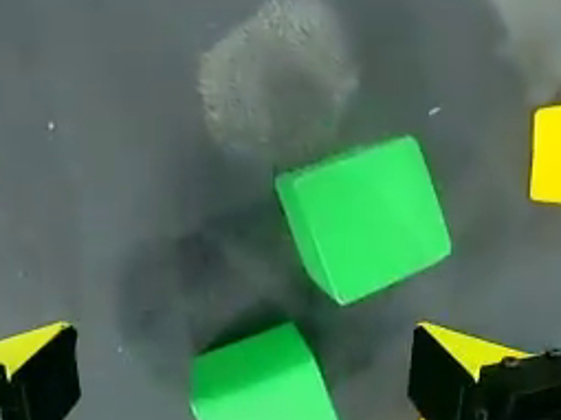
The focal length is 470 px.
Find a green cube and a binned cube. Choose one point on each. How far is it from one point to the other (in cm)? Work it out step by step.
Green cube: pixel (262, 405), depth ~ 9.2 cm
Binned cube: pixel (366, 218), depth ~ 9.2 cm
Gap in the image plane ~ 4.6 cm
Depth gap = 9.2 - 9.2 = 0.0 cm
Distance = sqrt(gap in the image plane**2 + depth gap**2) = sqrt(4.6**2 + 0.0**2) = 4.6 cm
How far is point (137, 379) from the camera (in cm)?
11.8
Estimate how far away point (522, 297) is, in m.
0.129
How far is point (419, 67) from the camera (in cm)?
12.5
